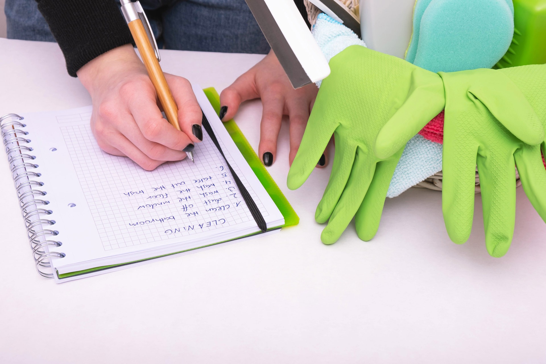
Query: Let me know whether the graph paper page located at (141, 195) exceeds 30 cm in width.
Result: no
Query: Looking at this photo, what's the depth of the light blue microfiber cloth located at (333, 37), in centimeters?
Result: 43.3 cm
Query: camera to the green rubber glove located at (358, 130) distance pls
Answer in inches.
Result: 16.0 in
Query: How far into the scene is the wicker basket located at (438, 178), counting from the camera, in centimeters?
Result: 43.3 cm
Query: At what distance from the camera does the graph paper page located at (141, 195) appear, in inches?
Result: 17.5 in
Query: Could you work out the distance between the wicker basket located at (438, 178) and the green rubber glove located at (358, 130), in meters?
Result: 0.076 m
